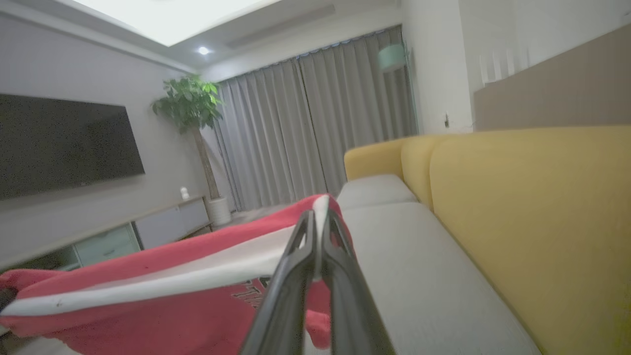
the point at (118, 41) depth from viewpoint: 2.44 m
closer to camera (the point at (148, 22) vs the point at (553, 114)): the point at (553, 114)
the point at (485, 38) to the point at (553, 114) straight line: 0.82 m
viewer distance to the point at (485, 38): 1.28 m
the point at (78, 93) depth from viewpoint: 2.04 m
